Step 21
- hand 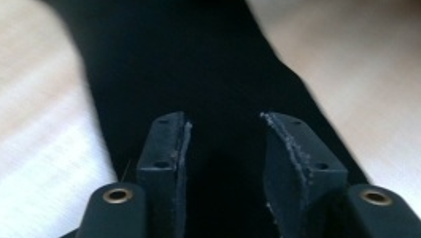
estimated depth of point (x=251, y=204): 10.2 cm
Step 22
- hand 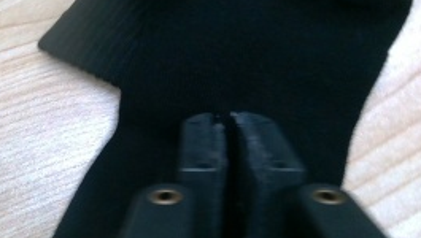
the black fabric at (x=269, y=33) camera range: 10.9 cm
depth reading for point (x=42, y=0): 14.1 cm
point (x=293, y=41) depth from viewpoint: 10.7 cm
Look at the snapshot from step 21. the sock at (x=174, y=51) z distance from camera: 14.8 cm
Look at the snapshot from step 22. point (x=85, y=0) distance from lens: 12.4 cm
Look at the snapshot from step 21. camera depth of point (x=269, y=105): 12.9 cm
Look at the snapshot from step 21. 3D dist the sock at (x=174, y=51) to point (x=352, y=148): 8.2 cm
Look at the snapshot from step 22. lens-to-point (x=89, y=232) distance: 9.0 cm
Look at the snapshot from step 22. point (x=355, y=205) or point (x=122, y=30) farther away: point (x=122, y=30)
